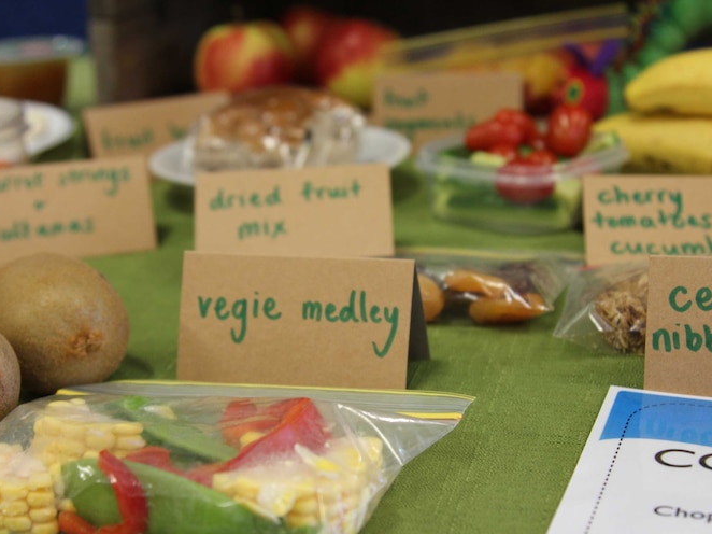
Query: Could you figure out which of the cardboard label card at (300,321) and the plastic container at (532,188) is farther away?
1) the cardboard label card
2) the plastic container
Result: 2
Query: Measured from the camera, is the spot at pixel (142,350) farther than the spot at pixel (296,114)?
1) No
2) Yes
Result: 1
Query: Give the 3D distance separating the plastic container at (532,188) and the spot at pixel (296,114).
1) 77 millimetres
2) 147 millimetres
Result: 2
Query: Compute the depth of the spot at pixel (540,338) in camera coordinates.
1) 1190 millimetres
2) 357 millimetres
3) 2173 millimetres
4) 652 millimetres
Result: 4
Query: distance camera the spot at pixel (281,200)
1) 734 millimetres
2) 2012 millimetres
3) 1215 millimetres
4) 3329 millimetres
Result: 1
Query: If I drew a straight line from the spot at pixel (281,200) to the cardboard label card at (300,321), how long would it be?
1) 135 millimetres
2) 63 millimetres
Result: 1
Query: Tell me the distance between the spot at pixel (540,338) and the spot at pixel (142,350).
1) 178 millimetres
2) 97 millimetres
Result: 1
